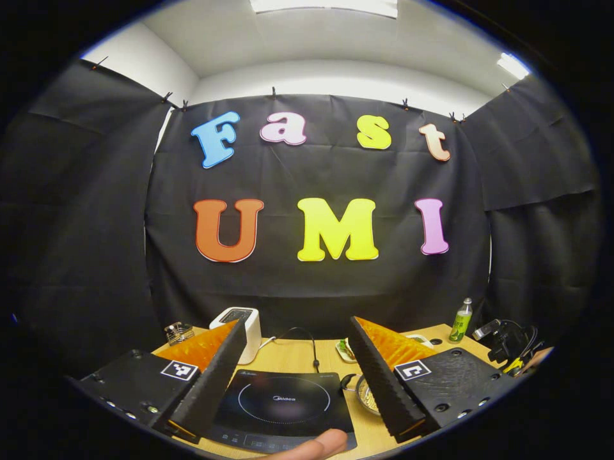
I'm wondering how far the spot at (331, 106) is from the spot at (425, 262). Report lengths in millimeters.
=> 1031 millimeters
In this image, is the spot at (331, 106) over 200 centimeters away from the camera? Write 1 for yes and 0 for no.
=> 0
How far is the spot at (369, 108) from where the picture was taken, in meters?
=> 0.946 meters
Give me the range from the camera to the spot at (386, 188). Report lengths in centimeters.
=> 88.3 centimeters
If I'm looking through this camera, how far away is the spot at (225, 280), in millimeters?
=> 770 millimeters
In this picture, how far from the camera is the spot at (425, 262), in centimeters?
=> 79.6 centimeters
